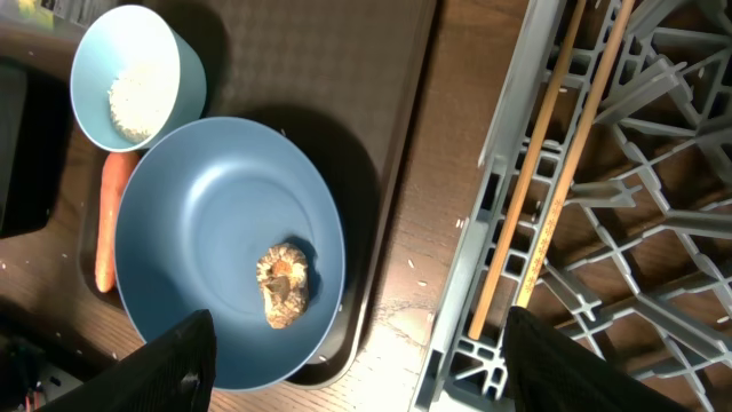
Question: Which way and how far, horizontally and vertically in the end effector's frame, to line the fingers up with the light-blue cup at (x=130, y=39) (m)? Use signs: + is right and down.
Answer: (-0.21, -0.07)

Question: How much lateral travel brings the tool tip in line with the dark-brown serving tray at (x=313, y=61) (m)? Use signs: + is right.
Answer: -0.04

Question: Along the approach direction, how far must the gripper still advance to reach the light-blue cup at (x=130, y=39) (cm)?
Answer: 28

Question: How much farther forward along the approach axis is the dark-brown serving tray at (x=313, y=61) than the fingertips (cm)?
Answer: 25

